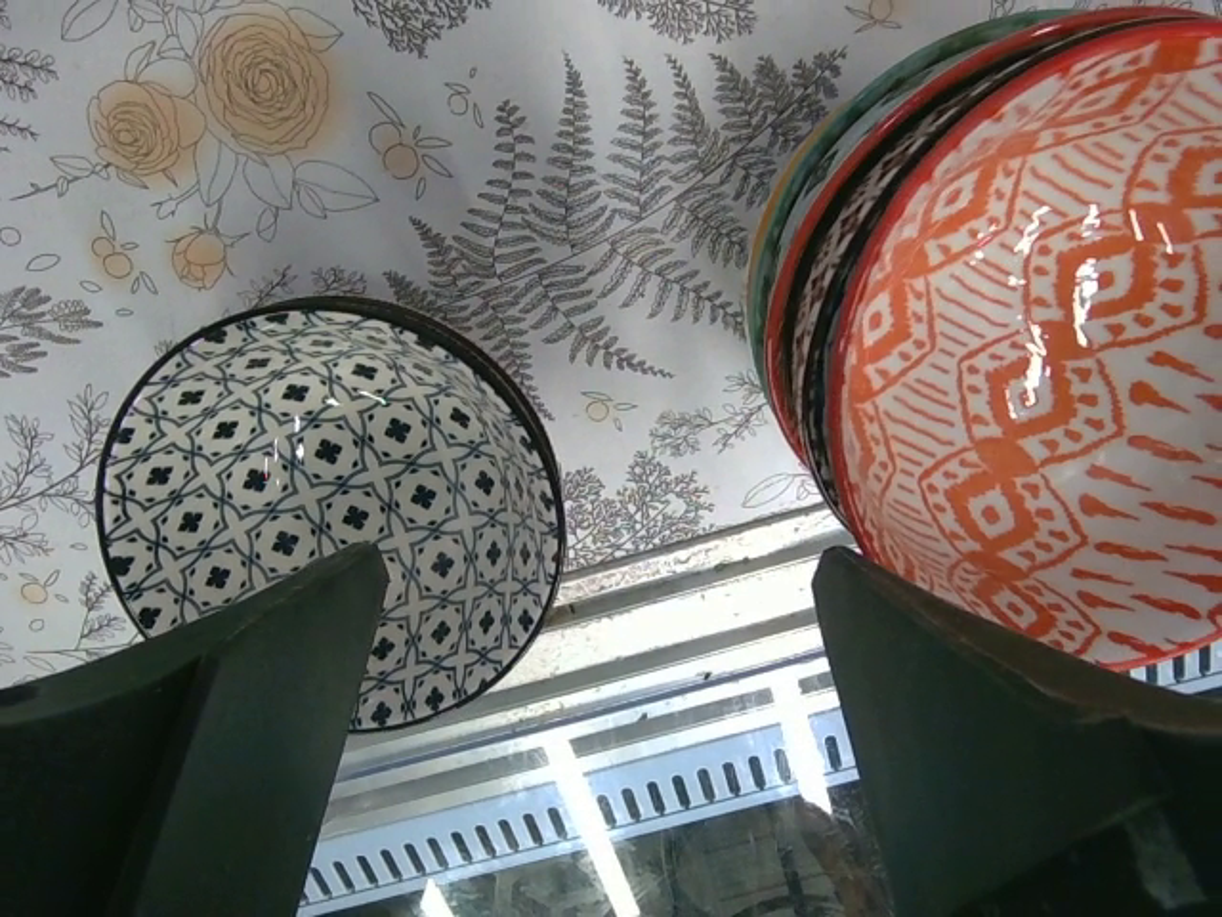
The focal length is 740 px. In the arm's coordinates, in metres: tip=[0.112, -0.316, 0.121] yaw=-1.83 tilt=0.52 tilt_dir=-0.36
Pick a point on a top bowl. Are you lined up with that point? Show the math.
Top bowl: at (1024, 400)
Spot straight below the gripper: (582, 408)
Gap right in the picture ≈ 0.108 m
Gap up in the picture ≈ 0.023 m
Picture right, in the arm's axes = (cos(yaw), sin(yaw)) = (cos(-1.83), sin(-1.83)) = (-0.256, -0.967)
Picture up, in the arm's axes = (-sin(yaw), cos(yaw)) = (0.967, -0.256)
Move = gap right × picture right + gap up × picture up = 0.108 × (-0.256, -0.967) + 0.023 × (0.967, -0.256) = (-0.005, -0.110) m
Target = tip + move = (0.112, -0.316) + (-0.005, -0.110) = (0.107, -0.426) m
Length of the move = √((-0.005)² + (-0.110)²) = 0.110 m
Lined up (within 0.02 m)? 0.110 ≥ 0.02, so no
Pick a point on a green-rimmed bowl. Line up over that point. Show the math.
Green-rimmed bowl: at (799, 176)
Spot straight below the gripper: (582, 408)
Gap right in the picture ≈ 0.047 m
Gap up in the picture ≈ 0.073 m
Picture right, in the arm's axes = (cos(yaw), sin(yaw)) = (cos(-1.83), sin(-1.83)) = (-0.256, -0.967)
Picture up, in the arm's axes = (-sin(yaw), cos(yaw)) = (0.967, -0.256)
Move = gap right × picture right + gap up × picture up = 0.047 × (-0.256, -0.967) + 0.073 × (0.967, -0.256) = (0.059, -0.064) m
Target = tip + move = (0.112, -0.316) + (0.059, -0.064) = (0.171, -0.380) m
Length of the move = √(0.059² + (-0.064)²) = 0.087 m
Lined up before moving (within 0.02 m)? 0.087 ≥ 0.02, so no
